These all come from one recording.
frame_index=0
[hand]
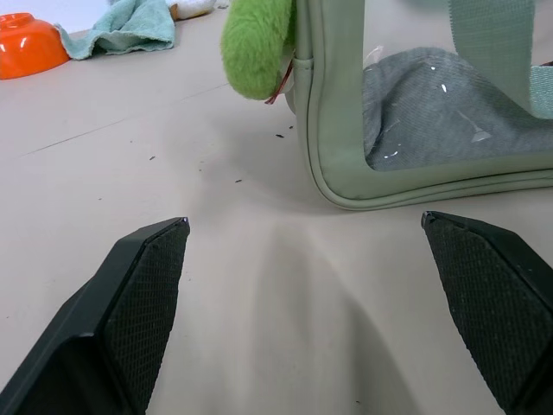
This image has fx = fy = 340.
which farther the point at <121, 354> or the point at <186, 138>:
The point at <186, 138>
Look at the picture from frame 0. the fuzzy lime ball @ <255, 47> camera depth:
0.112 m
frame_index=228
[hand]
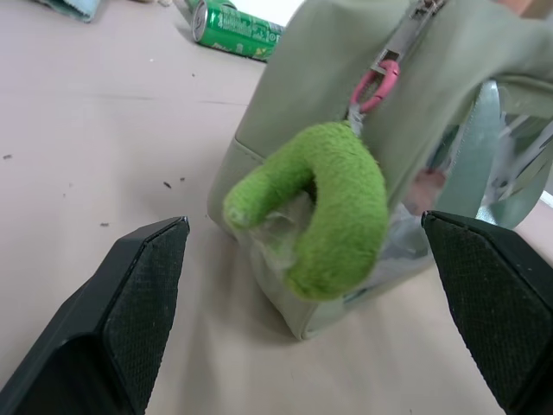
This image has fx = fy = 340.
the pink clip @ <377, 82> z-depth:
0.121 m
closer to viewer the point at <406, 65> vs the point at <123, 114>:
The point at <406, 65>
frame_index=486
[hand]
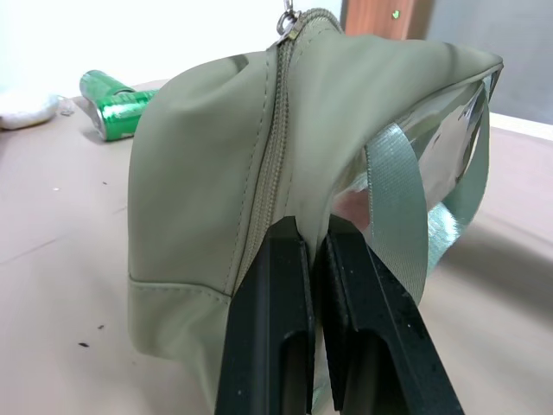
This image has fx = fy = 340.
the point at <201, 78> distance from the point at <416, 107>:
0.069 m
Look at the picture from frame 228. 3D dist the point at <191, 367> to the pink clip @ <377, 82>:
0.133 m
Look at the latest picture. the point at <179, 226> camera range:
0.120 m
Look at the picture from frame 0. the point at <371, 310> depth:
0.128 m
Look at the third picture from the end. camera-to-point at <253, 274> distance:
0.147 m
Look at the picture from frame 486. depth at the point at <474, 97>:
0.140 m
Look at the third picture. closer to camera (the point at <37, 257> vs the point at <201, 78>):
The point at <201, 78>
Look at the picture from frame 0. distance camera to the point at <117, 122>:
0.276 m
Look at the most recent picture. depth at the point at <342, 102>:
0.094 m
